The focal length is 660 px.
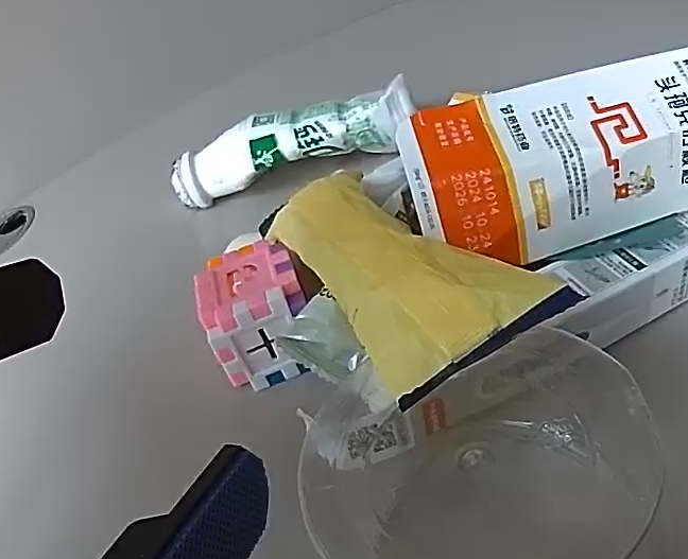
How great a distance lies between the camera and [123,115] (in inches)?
19.52

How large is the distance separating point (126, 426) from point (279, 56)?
0.383m

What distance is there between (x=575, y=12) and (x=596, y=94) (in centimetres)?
32.4

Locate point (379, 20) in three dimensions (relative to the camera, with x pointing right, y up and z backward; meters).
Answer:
(0.023, 0.234, -0.564)

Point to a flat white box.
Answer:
[657,273]

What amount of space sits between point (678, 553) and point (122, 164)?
0.432 metres

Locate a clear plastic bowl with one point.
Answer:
(482,525)

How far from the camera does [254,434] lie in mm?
242

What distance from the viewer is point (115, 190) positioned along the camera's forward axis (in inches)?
17.05

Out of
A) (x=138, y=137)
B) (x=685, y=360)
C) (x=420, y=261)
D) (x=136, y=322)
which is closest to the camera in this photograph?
(x=420, y=261)

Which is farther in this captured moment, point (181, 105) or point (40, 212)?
point (181, 105)

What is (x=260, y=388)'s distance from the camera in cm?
25.6

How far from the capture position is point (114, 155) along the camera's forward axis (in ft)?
1.574

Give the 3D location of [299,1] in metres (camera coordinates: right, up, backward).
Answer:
(-0.049, 0.239, -0.537)

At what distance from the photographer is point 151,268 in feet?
1.136

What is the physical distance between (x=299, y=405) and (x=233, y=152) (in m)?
0.155

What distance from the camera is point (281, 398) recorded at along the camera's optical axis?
251 millimetres

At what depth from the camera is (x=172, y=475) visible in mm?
237

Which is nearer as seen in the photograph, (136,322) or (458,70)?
(136,322)
